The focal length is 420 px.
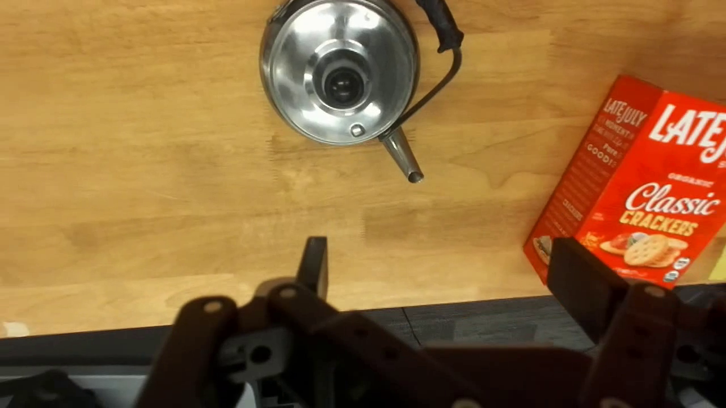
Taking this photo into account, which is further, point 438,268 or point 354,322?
point 438,268

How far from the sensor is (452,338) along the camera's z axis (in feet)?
5.122

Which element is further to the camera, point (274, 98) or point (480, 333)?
point (480, 333)

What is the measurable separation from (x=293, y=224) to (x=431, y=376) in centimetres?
35.6

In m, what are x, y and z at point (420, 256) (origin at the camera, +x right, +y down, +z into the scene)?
(0.061, 0.055, 0.450)

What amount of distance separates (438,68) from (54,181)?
35.9 cm

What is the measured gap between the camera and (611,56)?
35.2 centimetres

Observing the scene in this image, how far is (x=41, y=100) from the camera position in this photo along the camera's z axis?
343 millimetres

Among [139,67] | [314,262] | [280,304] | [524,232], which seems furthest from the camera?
[524,232]

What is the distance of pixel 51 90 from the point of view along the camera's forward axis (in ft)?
1.114

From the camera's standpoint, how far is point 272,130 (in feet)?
1.208

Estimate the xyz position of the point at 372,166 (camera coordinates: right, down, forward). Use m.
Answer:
(0.008, -0.038, 0.392)

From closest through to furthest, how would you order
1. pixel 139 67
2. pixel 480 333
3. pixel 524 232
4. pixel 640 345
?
pixel 640 345
pixel 139 67
pixel 524 232
pixel 480 333

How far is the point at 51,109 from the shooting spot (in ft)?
1.141

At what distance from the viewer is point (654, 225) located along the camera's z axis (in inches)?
14.57

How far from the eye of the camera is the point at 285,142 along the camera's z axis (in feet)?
1.229

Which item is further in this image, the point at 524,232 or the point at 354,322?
the point at 524,232

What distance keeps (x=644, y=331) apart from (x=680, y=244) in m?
0.371

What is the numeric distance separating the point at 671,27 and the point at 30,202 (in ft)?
1.921

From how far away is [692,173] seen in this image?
345mm

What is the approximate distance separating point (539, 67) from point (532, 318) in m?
1.378

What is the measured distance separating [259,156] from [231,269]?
0.456 feet

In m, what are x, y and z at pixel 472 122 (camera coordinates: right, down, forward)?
(0.097, -0.076, 0.375)
